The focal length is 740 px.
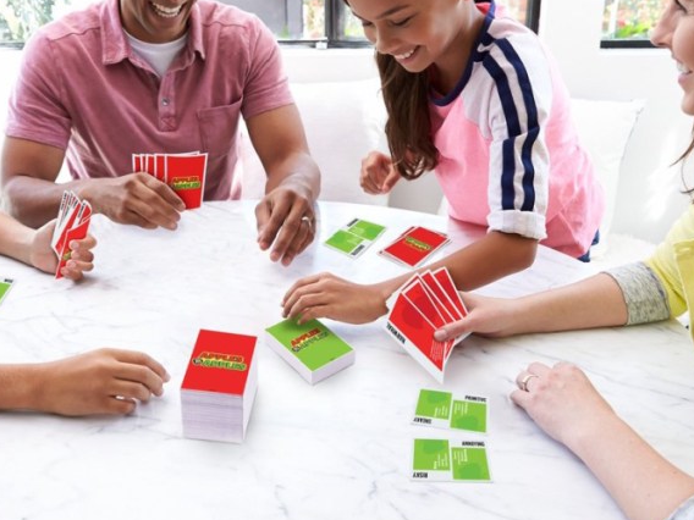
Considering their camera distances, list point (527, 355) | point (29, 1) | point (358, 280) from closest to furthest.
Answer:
point (527, 355) < point (358, 280) < point (29, 1)

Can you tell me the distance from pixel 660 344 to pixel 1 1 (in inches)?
138

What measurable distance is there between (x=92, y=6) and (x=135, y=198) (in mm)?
747

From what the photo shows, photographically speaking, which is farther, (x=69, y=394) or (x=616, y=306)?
(x=616, y=306)

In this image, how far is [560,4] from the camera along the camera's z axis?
110 inches

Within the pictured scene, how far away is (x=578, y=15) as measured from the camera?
280 cm

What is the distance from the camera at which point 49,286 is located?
54.9 inches

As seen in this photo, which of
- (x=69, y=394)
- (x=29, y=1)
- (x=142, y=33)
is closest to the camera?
(x=69, y=394)

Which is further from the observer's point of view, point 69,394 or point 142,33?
point 142,33

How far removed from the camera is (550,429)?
1041 mm

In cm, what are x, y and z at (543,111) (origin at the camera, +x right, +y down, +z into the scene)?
(35, -27, 139)

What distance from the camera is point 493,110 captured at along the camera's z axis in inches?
56.4

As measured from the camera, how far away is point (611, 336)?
4.23ft

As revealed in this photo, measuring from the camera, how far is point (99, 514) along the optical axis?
0.87m

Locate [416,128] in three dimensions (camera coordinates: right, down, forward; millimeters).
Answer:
(154, -301, 1723)

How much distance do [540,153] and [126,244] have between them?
0.87 m

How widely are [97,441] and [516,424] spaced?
0.58 m

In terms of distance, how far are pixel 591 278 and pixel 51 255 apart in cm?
101

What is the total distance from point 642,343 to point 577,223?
55 cm

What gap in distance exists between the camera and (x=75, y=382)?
1025mm

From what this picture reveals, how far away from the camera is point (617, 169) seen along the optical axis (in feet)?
8.92

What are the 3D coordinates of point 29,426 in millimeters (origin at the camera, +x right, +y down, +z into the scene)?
(-446, 236, 1009)

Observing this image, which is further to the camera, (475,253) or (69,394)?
(475,253)
